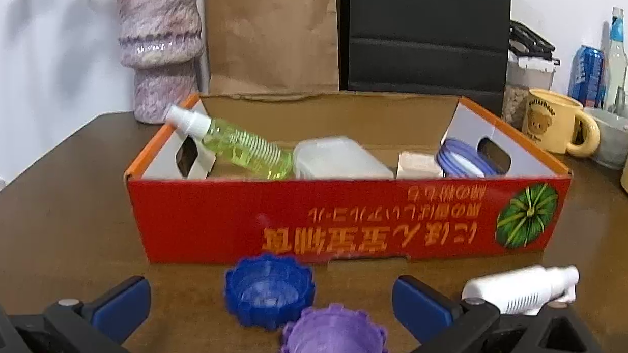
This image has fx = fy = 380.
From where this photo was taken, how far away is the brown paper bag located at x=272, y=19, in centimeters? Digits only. 53.7
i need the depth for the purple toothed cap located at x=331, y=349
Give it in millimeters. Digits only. 178
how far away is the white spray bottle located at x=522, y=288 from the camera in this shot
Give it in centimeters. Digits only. 19.2
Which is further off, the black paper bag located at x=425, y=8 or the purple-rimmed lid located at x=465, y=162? black paper bag
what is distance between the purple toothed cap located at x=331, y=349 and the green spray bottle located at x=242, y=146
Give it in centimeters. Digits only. 20.7
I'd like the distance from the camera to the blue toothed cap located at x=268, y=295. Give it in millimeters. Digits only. 219
